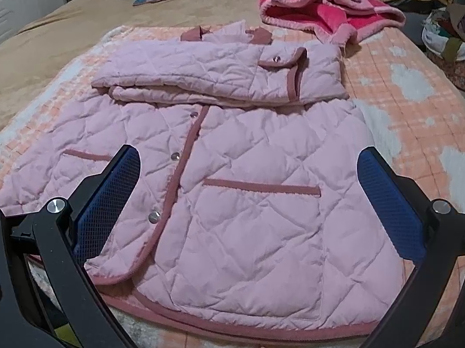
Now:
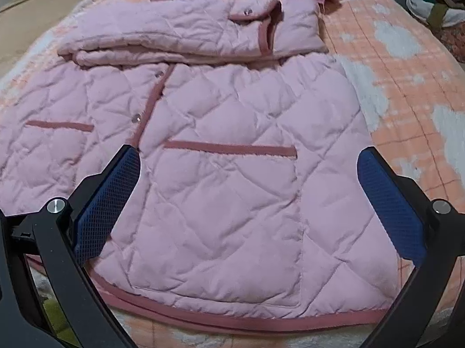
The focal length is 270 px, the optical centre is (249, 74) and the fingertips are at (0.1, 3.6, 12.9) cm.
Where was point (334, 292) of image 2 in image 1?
[349, 307]
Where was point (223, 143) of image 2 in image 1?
[257, 182]
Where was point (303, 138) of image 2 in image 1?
[326, 179]
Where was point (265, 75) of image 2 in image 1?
[293, 120]
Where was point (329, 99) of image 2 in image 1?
[349, 144]
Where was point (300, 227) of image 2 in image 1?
[323, 254]
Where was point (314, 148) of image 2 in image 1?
[335, 188]
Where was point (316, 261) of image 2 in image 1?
[335, 282]
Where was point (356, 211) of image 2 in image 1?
[369, 240]
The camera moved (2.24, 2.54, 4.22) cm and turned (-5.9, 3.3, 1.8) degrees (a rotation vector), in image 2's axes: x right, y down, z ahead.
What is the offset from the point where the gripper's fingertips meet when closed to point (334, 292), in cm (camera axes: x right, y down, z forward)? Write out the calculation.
Match in image 1: (349, 307)
Lens distortion: too large to triangulate
Depth by eye: about 15.4 cm
Right of the camera: about 6.8 cm
Down from the camera: about 17.4 cm
From the fingertips = (right, down, depth) - fingertips = (6.8, 17.4, 15.4) - (0.1, 3.6, 12.9) = (6.7, 13.8, 2.5) cm
If I closed now, would that point be between the fingertips? no
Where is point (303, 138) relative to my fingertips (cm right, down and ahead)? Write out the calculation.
Match in image 1: (326, 179)
Lens distortion: too large to triangulate
Depth by eye: about 27.9 cm
Right of the camera: about 5.8 cm
Down from the camera: about 6.8 cm
From the fingertips = (right, down, depth) - fingertips = (5.8, 6.8, 27.9) - (0.1, 3.6, 12.9) = (5.7, 3.2, 15.0) cm
If I closed now, would that point be between the fingertips? no
